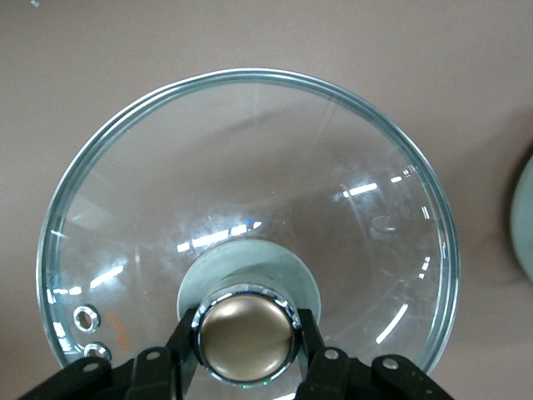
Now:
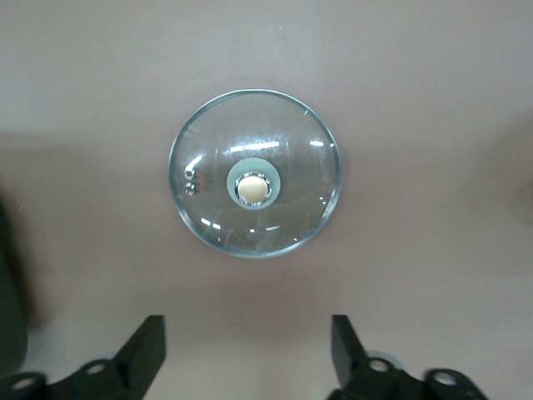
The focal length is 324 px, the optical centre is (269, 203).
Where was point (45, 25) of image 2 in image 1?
out of view
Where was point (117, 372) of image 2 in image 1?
on the gripper
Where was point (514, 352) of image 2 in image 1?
out of view
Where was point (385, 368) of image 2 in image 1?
on the gripper
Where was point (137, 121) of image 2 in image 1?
[12, 259]
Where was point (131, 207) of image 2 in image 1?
[32, 346]
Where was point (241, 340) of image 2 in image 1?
out of view
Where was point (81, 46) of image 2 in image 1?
out of view
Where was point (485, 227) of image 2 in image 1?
hidden
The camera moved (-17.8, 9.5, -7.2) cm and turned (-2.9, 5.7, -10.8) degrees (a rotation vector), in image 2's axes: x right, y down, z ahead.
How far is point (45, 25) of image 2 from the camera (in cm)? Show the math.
Same point in image 1: out of view, so can't triangulate
Depth ~ 39.1 cm
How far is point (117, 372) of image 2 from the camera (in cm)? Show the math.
Same point in image 1: it moves with the camera, so can't triangulate
Depth ~ 10.6 cm
